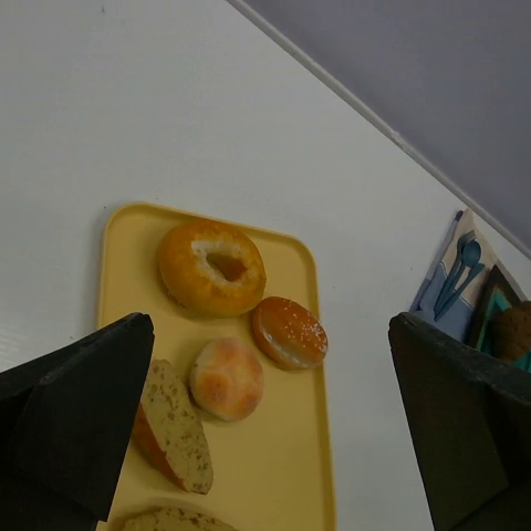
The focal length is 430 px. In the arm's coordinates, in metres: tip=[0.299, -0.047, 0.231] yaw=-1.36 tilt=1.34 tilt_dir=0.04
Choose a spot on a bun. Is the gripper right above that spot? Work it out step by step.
Bun: pixel (288, 332)
Going straight down, the gripper lands at: (97, 387)
Offset right in the picture ~ 0.147 m
Offset up in the picture ~ 0.056 m
Picture right, in the arm's axes = (cos(yaw), sin(yaw)) = (cos(-1.36), sin(-1.36)) = (0.209, -0.978)
Picture up, in the arm's axes = (-sin(yaw), cos(yaw)) = (0.978, 0.209)
Move = offset right * picture right + offset up * picture up = 0.147 * (0.209, -0.978) + 0.056 * (0.978, 0.209) = (0.085, -0.132) m
Target = tip + move = (0.299, -0.047) + (0.085, -0.132) = (0.384, -0.179) m
Length of the move = sqrt(0.085**2 + (-0.132)**2) = 0.157 m
Lined up (within 0.02 m)? 0.157 >= 0.02, so no
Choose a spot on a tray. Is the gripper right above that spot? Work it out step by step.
Tray: pixel (273, 478)
Going straight down, the gripper lands at: (97, 387)
Offset right in the picture ~ 0.160 m
Offset up in the picture ~ -0.065 m
Picture right, in the arm's axes = (cos(yaw), sin(yaw)) = (cos(-1.36), sin(-1.36)) = (0.209, -0.978)
Picture up, in the arm's axes = (-sin(yaw), cos(yaw)) = (0.978, 0.209)
Move = offset right * picture right + offset up * picture up = 0.160 * (0.209, -0.978) + (-0.065) * (0.978, 0.209) = (-0.030, -0.170) m
Target = tip + move = (0.299, -0.047) + (-0.030, -0.170) = (0.269, -0.217) m
Length of the move = sqrt((-0.030)**2 + (-0.170)**2) = 0.173 m
Lined up (within 0.02 m)? 0.173 >= 0.02, so no
